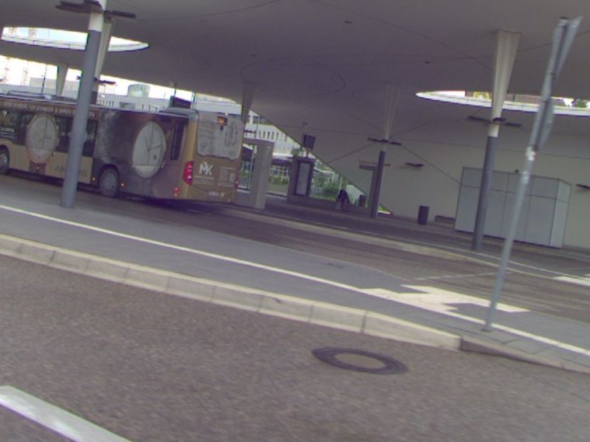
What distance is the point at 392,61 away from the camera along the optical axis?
31.5 meters

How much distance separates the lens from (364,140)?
175 ft

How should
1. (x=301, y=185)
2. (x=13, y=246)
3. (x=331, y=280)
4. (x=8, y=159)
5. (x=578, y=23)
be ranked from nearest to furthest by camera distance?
(x=578, y=23) < (x=13, y=246) < (x=331, y=280) < (x=8, y=159) < (x=301, y=185)

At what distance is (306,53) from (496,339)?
1018 inches

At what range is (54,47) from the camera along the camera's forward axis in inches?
1894

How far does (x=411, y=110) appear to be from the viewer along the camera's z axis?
151ft

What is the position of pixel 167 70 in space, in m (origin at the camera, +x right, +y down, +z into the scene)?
(-7.71, -8.73, 45.49)

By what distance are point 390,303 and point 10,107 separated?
21896 mm

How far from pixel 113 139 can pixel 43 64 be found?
3129 centimetres

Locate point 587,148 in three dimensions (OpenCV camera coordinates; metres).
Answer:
(16.92, -4.08, 44.93)

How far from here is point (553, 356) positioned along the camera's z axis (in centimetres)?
834

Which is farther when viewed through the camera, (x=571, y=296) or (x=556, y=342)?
(x=571, y=296)

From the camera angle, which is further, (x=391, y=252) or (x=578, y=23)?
(x=391, y=252)

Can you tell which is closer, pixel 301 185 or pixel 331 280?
pixel 331 280

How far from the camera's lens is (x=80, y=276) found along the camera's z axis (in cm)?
916

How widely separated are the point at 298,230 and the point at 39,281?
15359 millimetres

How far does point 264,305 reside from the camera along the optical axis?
8.42 meters

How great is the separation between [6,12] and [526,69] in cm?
2293

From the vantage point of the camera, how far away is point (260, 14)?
2674cm

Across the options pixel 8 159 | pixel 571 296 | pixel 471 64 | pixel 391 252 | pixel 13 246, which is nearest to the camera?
pixel 13 246

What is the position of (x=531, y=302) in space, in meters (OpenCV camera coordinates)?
(4.17, 1.37, 13.86)

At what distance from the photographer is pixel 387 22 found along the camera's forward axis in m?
25.1

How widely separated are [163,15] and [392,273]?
1808 centimetres
